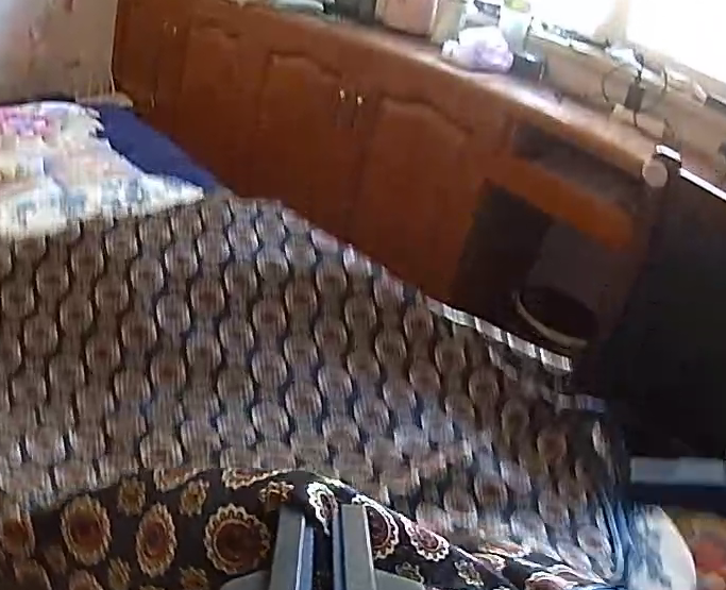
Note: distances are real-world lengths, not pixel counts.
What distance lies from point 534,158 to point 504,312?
441 millimetres

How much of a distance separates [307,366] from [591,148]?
1069 mm

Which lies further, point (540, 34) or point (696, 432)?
point (540, 34)

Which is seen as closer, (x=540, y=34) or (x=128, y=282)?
(x=128, y=282)

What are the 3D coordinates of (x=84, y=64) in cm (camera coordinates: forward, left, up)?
(203.5, 93.9, 81.8)

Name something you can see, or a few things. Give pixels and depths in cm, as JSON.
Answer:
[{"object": "wooden cabinet", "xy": [393, 150], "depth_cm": 150.8}]

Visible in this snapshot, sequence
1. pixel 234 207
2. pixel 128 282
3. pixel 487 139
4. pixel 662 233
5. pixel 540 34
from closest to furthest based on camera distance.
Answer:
pixel 128 282, pixel 234 207, pixel 662 233, pixel 487 139, pixel 540 34

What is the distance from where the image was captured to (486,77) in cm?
140.8

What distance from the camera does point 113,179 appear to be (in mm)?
1136

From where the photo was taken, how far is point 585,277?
63.73 inches

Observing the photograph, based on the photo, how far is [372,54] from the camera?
1479 mm

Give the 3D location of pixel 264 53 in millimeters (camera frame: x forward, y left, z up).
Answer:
(1689, 258, 657)

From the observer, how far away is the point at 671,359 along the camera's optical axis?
2.624 ft

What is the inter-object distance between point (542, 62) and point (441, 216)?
503 millimetres

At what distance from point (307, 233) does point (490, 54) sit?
125.5cm

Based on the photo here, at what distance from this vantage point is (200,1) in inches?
70.37

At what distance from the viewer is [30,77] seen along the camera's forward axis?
188.8 centimetres

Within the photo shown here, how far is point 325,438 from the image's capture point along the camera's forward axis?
0.286 metres
